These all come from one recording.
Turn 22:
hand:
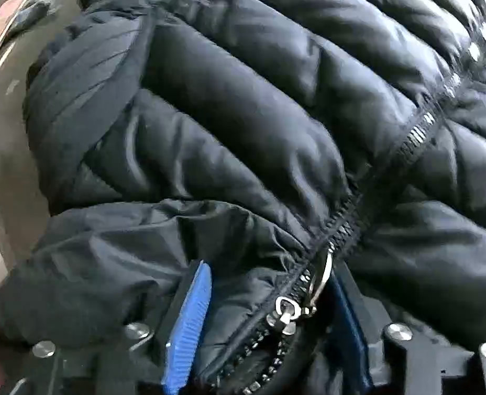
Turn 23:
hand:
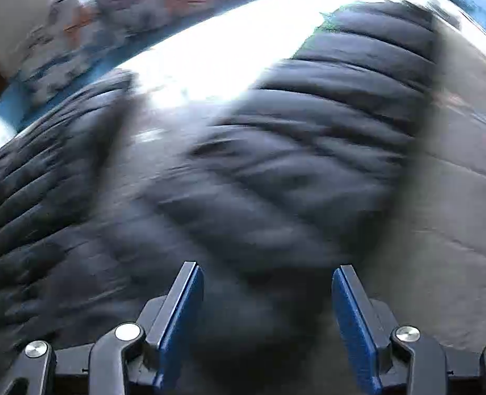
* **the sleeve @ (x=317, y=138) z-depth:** 202 mm.
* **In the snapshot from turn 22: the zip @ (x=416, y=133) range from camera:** 118 mm.
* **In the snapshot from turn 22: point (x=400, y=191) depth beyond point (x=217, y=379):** 27 mm.
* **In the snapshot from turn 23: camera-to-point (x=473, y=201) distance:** 168 mm.
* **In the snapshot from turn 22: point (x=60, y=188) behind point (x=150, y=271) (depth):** 22 mm.
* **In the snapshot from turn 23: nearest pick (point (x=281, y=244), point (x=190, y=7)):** Point (x=281, y=244).
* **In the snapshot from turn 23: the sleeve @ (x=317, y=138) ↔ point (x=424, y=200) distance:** 80 mm.
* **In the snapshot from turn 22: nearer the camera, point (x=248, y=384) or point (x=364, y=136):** Point (x=248, y=384).
